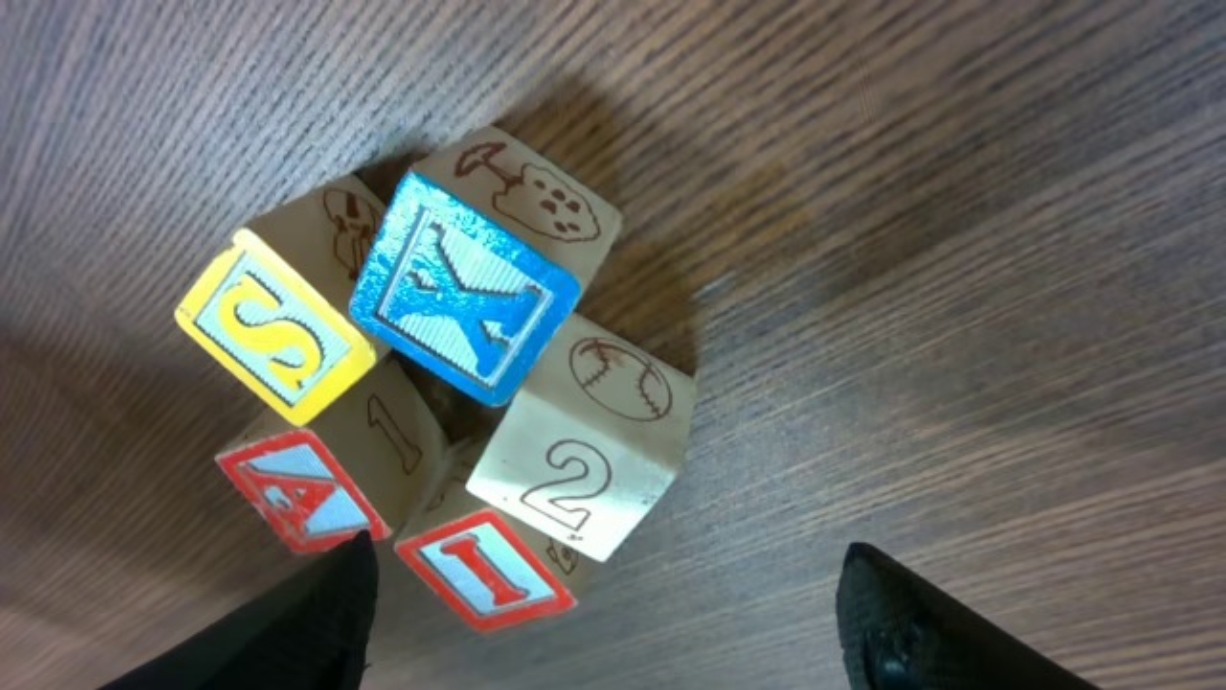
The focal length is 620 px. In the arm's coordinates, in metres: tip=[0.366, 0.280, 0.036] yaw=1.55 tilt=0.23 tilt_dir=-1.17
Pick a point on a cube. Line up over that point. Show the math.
Cube: pixel (577, 470)
Going straight down, the gripper lands at: (625, 500)
Gap right in the picture ≈ -0.009 m
Gap up in the picture ≈ 0.005 m
Picture right, in the arm's axes = (cos(yaw), sin(yaw)) = (cos(1.55), sin(1.55)) = (0.021, 1.000)
Picture up, in the arm's axes = (-sin(yaw), cos(yaw)) = (-1.000, 0.021)
Move = gap right * picture right + gap up * picture up = -0.009 * (0.021, 1.000) + 0.005 * (-1.000, 0.021) = (-0.005, -0.009) m
Goal = tip + move = (0.366, 0.280) + (-0.005, -0.009) = (0.361, 0.271) m
Distance to move = sqrt((-0.005)^2 + (-0.009)^2) = 0.010 m
Lined up before the move (within 0.02 m)? 0.010 < 0.02, so yes
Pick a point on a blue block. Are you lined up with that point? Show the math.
Blue block: pixel (466, 299)
Going straight down, the gripper lands at: (625, 500)
Gap right in the picture ≈ -0.025 m
Gap up in the picture ≈ 0.036 m
Picture right, in the arm's axes = (cos(yaw), sin(yaw)) = (cos(1.55), sin(1.55)) = (0.021, 1.000)
Picture up, in the arm's axes = (-sin(yaw), cos(yaw)) = (-1.000, 0.021)
Move = gap right * picture right + gap up * picture up = -0.025 * (0.021, 1.000) + 0.036 * (-1.000, 0.021) = (-0.037, -0.024) m
Goal = tip + move = (0.366, 0.280) + (-0.037, -0.024) = (0.329, 0.256) m
Distance to move = sqrt((-0.037)^2 + (-0.024)^2) = 0.044 m
Lined up (within 0.02 m)? 0.044 >= 0.02, so no
